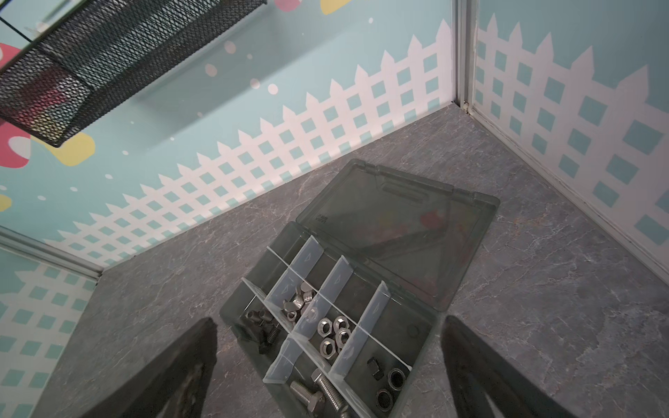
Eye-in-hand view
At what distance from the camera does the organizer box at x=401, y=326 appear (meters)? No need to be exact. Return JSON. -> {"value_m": 0.33}
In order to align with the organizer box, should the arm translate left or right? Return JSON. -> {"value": "right"}
